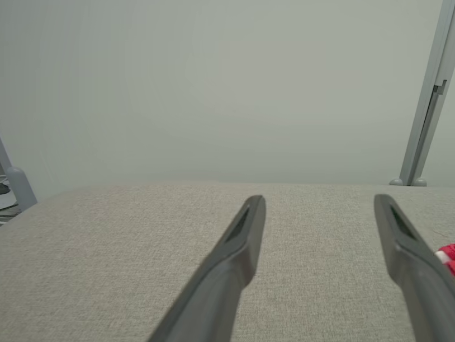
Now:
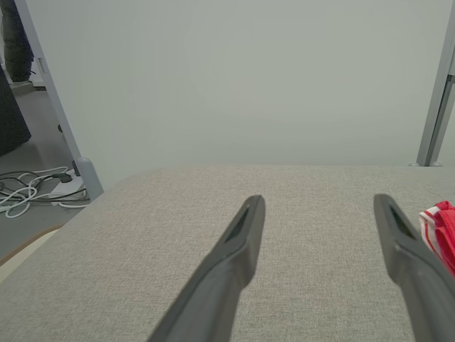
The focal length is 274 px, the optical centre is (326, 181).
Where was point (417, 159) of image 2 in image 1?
[400, 176]
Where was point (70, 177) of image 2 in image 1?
[7, 188]
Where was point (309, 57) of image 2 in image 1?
[282, 60]
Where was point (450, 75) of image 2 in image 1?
[436, 86]
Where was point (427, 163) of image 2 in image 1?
[411, 179]
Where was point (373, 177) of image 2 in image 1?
[356, 202]
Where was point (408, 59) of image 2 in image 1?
[392, 66]
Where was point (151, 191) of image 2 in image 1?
[67, 219]
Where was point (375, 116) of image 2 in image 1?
[356, 127]
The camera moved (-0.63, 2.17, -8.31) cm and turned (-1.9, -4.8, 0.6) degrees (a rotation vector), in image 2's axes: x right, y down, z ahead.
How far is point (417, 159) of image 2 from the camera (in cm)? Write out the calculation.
In image 1: (400, 176)
Lens distortion: small
Corrected for the turn = (400, 176) rotated by (1.9, 4.8, -0.6) degrees = (425, 166)
Parallax in x = 425 − 417 = 8 px, too small to triangulate
Depth ≈ 82.7 cm
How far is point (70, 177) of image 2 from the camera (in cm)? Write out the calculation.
In image 1: (7, 188)
Lens distortion: too large to triangulate
Depth ≈ 112.8 cm
